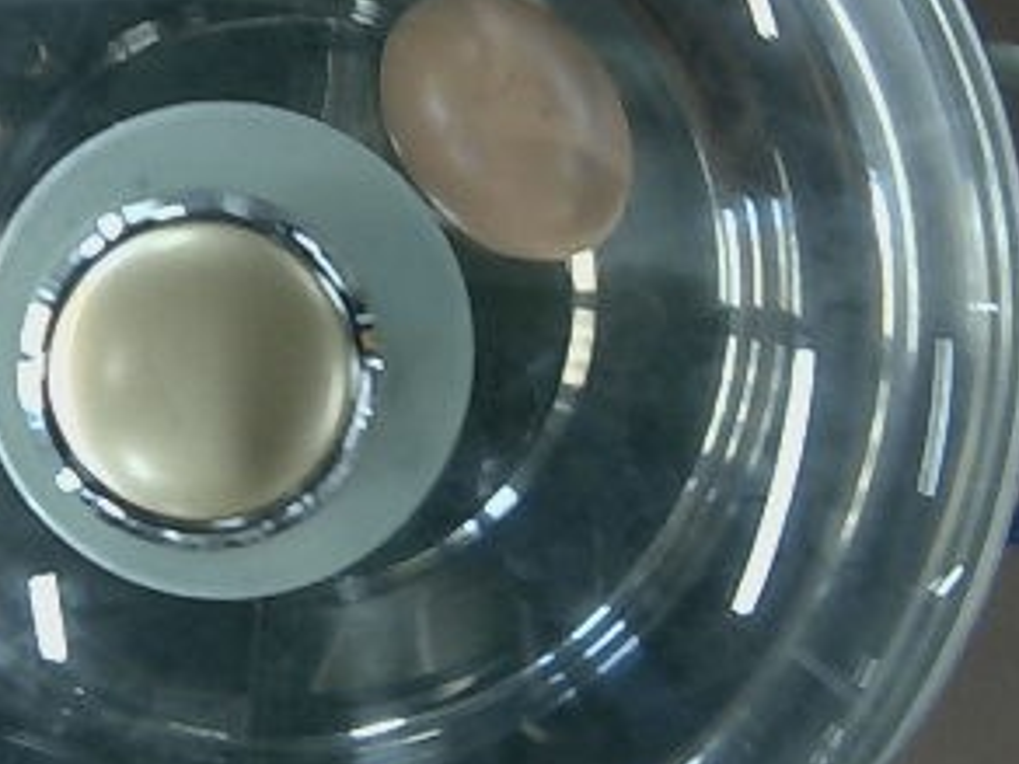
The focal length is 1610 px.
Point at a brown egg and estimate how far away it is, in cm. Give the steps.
Pixel: (504, 113)
Endpoints: (402, 16), (611, 226)
Apparent size = sqrt((611 - 402)^2 + (226 - 16)^2) = 296 px
Actual size: about 5.4 cm
Depth = focal length * actual size / apparent size = 1610 * 5.4 / 296 = 29.4 cm
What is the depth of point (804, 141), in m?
0.267
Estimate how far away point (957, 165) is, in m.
0.246
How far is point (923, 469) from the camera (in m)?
0.257
